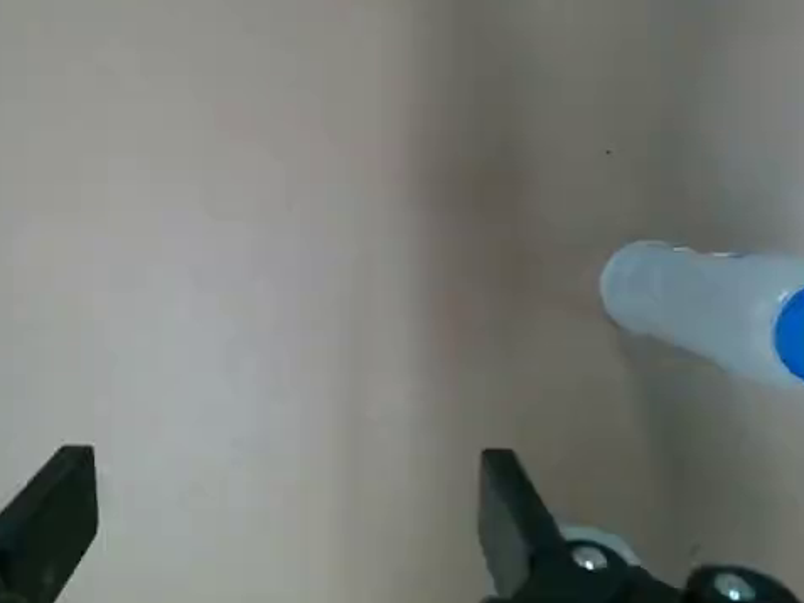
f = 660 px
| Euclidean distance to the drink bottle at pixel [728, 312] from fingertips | 38.9 cm |
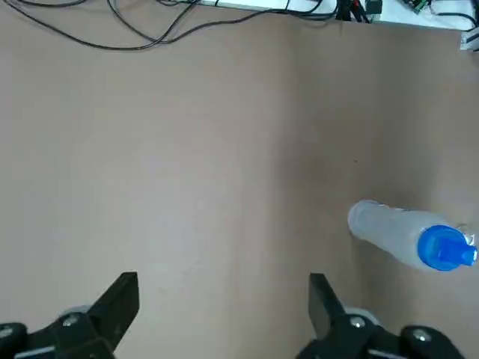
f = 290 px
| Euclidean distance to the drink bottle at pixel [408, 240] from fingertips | 37.8 cm |
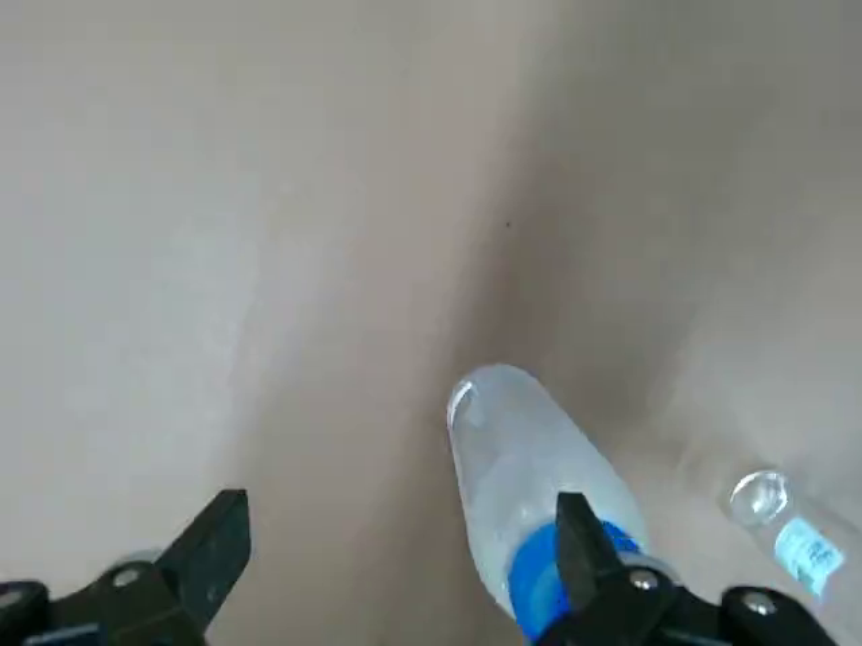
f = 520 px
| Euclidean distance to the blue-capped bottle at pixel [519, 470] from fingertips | 9.6 cm |
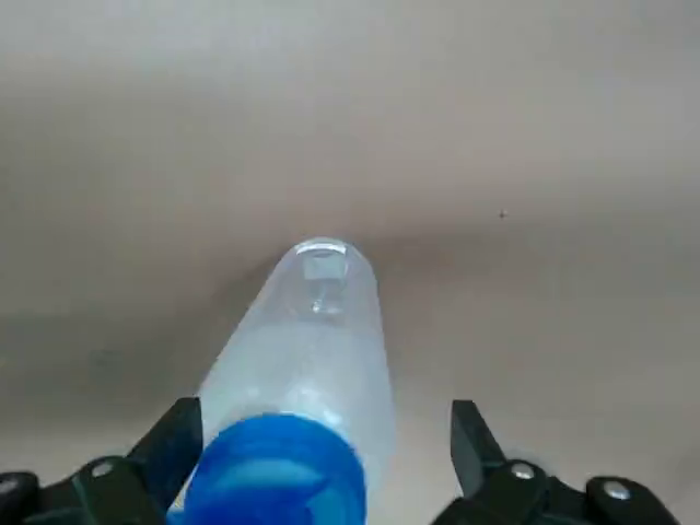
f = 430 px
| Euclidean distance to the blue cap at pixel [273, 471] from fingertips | 3.3 cm |
